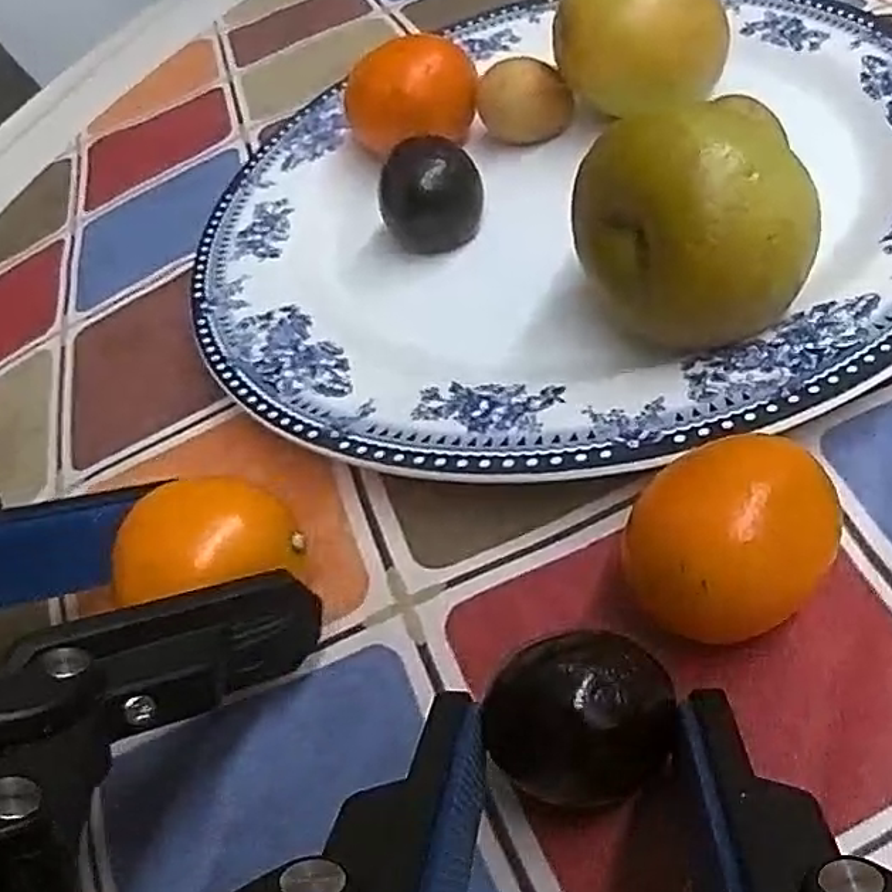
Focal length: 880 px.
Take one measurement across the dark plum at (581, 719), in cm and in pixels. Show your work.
Real span ≈ 2.7 cm
Opposite edges: (558, 633), (605, 809)
Span in the image = sqrt((605 - 558)^2 + (809 - 633)^2) = 182 px
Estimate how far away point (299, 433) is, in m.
0.17
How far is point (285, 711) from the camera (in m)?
0.15
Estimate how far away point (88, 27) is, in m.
0.87
